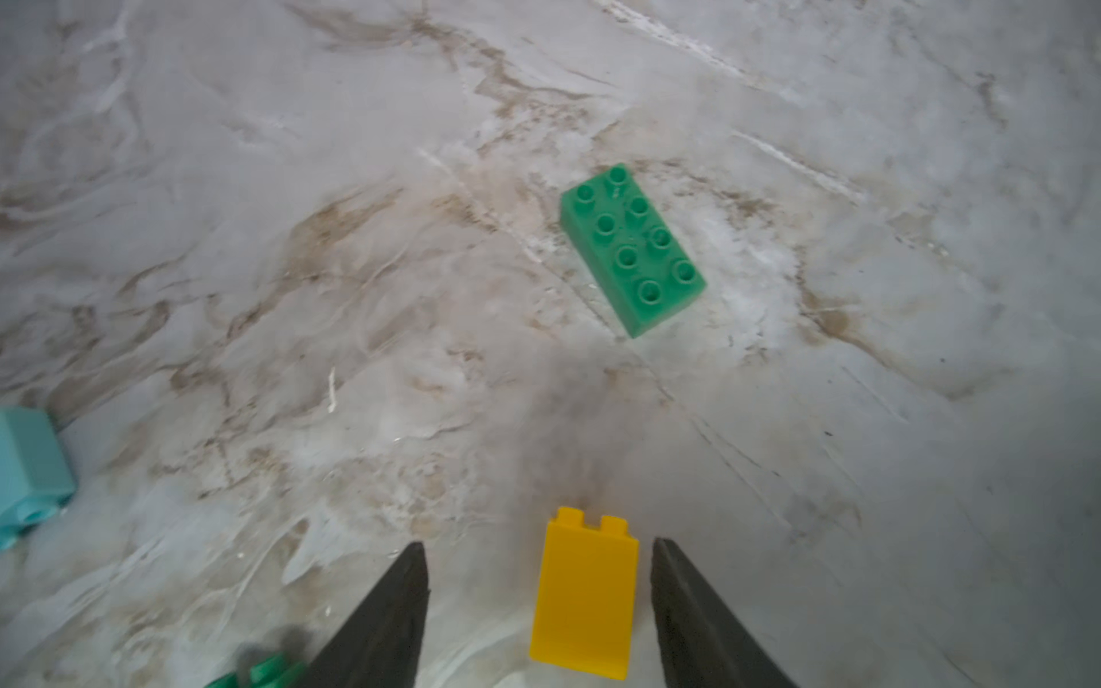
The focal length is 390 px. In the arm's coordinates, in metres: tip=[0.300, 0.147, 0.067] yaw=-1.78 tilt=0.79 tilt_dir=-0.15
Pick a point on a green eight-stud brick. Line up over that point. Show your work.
Green eight-stud brick: at (644, 270)
Where the gripper would land: (551, 539)
Gap right in the image ≈ 0.038 m
Gap up in the image ≈ 0.093 m
Image right, in the arm's axes = (cos(yaw), sin(yaw)) = (cos(-1.78), sin(-1.78)) = (-0.208, -0.978)
Image up, in the arm's axes = (-sin(yaw), cos(yaw)) = (0.978, -0.208)
Move = gap right × image right + gap up × image up = 0.038 × (-0.208, -0.978) + 0.093 × (0.978, -0.208) = (0.083, -0.057) m
Goal = tip + move = (0.300, 0.147) + (0.083, -0.057) = (0.383, 0.090) m
Length of the move = √(0.083² + (-0.057)²) = 0.101 m
Lined up already (within 0.02 m)? 0.101 ≥ 0.02, so no
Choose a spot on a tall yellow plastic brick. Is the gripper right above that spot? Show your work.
Tall yellow plastic brick: at (590, 560)
Where the gripper would land: (551, 539)
Gap right in the image ≈ 0.014 m
Gap up in the image ≈ -0.006 m
Image right, in the arm's axes = (cos(yaw), sin(yaw)) = (cos(-1.78), sin(-1.78)) = (-0.208, -0.978)
Image up, in the arm's axes = (-sin(yaw), cos(yaw)) = (0.978, -0.208)
Move = gap right × image right + gap up × image up = 0.014 × (-0.208, -0.978) + (-0.006) × (0.978, -0.208) = (-0.009, -0.012) m
Goal = tip + move = (0.300, 0.147) + (-0.009, -0.012) = (0.291, 0.135) m
Length of the move = √((-0.009)² + (-0.012)²) = 0.015 m
Lined up (within 0.02 m)? 0.015 < 0.02, so yes
